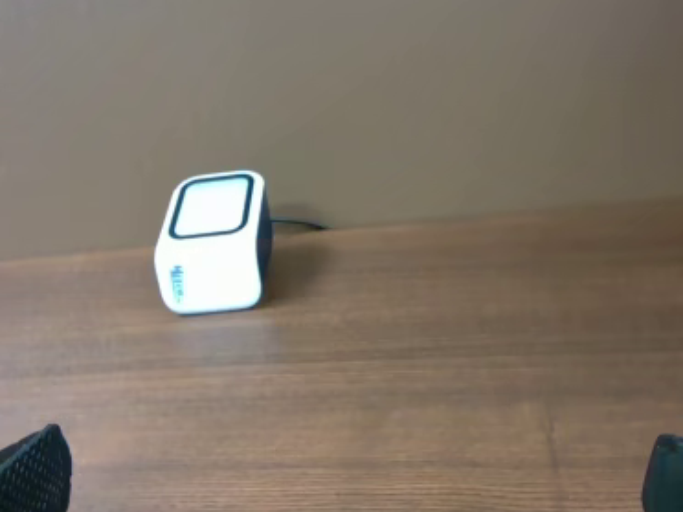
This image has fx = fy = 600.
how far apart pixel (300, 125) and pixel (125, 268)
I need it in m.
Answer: 0.239
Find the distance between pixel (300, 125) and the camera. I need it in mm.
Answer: 601
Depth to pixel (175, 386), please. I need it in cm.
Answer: 43.6
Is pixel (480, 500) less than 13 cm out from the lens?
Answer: no
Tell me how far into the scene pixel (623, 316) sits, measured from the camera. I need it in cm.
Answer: 42.9
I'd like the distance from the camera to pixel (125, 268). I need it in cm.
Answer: 63.7
